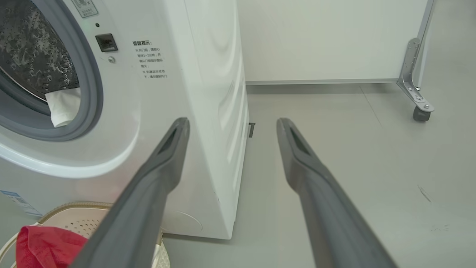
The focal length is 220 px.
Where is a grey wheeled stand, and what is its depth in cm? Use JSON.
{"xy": [425, 108], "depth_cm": 71.6}
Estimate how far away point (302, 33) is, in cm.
80.1
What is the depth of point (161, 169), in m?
0.082
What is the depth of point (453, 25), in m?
1.364
